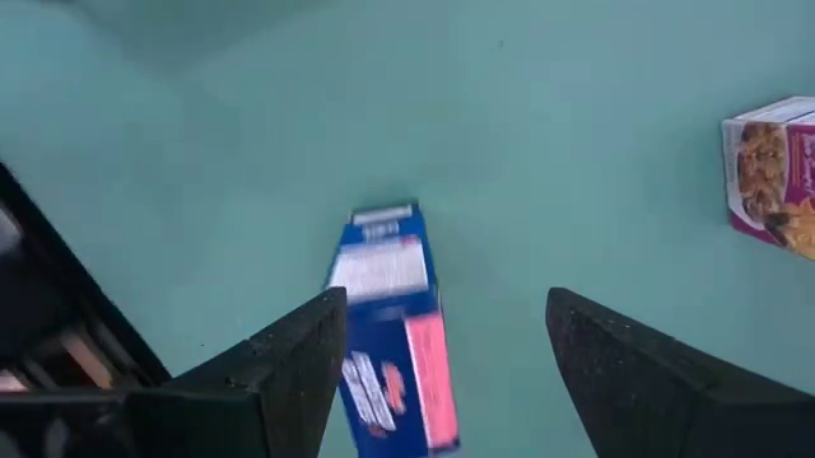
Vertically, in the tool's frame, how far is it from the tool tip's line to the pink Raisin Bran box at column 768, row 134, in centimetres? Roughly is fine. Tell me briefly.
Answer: Should be 3 centimetres up.
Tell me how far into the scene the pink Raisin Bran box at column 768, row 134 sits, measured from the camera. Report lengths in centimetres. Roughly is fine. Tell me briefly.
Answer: About 21 centimetres from the camera.
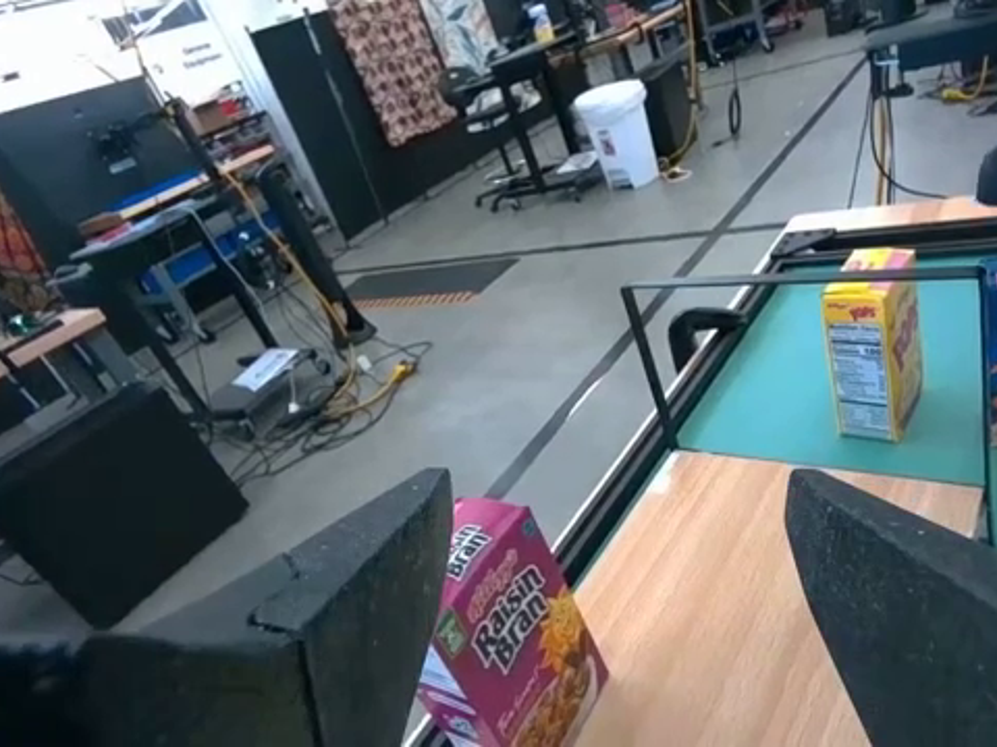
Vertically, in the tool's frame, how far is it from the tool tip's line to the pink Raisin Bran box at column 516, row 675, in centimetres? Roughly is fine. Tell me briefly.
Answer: Should be 16 centimetres down.
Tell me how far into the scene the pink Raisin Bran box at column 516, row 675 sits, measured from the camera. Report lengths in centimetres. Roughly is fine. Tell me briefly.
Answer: About 29 centimetres from the camera.
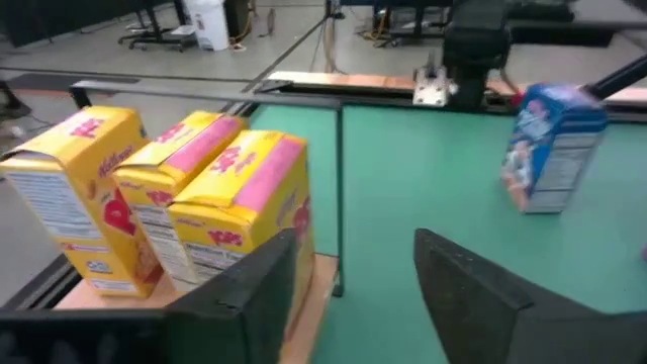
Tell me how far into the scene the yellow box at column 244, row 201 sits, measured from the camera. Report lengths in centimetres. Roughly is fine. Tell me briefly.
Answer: About 14 centimetres from the camera.
